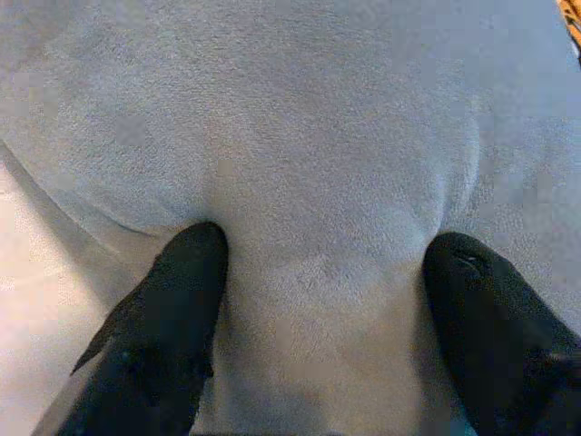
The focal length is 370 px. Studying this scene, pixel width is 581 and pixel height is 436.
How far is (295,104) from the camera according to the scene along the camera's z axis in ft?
0.271

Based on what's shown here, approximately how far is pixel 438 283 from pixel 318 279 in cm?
2.8

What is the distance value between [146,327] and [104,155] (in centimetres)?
5.0

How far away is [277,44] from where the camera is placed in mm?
81

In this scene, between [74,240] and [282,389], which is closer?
[282,389]

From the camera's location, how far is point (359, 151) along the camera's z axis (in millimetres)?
84

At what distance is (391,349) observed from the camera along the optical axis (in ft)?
0.295

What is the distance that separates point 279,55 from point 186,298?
5.5cm

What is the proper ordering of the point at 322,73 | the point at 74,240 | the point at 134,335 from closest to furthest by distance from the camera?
the point at 134,335
the point at 322,73
the point at 74,240

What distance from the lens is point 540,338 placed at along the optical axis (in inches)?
2.37

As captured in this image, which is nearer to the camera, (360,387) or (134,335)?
(134,335)

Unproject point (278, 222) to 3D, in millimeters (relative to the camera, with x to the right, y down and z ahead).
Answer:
(-4, 1, 87)

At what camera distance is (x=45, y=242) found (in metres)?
0.119

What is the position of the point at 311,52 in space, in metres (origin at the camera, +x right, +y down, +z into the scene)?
(0.004, -0.037, 0.081)

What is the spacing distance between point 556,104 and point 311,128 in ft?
0.211

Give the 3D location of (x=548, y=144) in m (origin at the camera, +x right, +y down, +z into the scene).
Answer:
(0.066, -0.019, 0.095)

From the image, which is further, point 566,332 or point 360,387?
point 360,387

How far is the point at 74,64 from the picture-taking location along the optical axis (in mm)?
89

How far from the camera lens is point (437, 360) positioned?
0.288 ft

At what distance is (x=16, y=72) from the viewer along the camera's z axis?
3.62 inches

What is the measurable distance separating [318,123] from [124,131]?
47mm

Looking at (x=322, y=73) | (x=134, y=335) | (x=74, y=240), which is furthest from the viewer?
(x=74, y=240)
